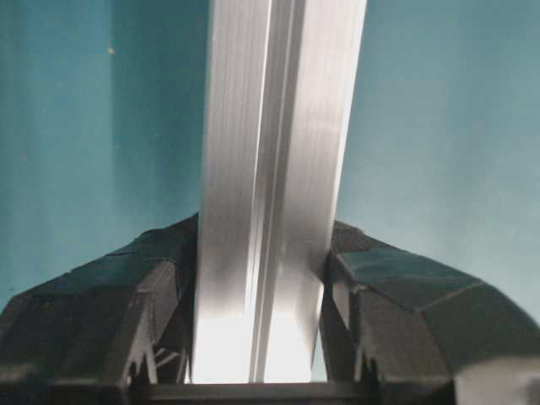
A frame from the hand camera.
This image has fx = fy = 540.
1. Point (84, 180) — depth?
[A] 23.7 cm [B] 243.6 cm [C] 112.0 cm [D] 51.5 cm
[A]
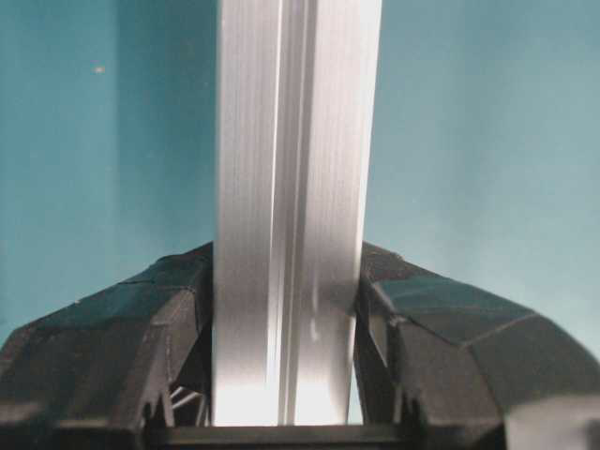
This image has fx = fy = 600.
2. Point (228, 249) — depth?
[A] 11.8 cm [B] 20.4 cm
[A]
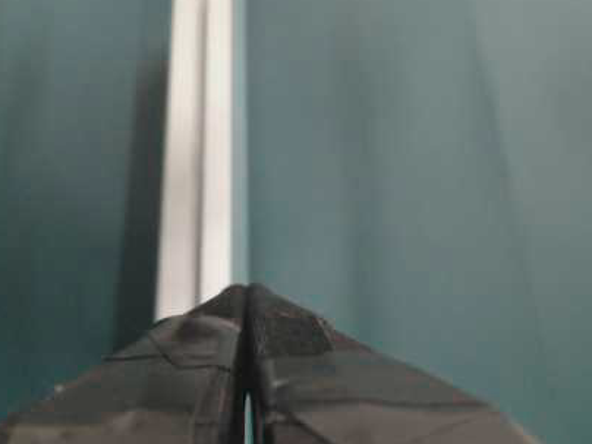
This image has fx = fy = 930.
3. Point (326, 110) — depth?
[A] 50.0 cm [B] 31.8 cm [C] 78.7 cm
[A]
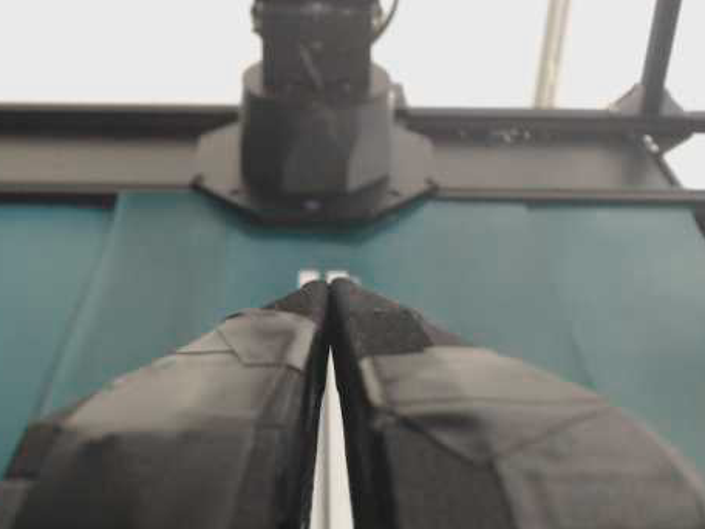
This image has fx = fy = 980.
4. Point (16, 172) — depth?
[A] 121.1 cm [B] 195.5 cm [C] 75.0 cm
[C]
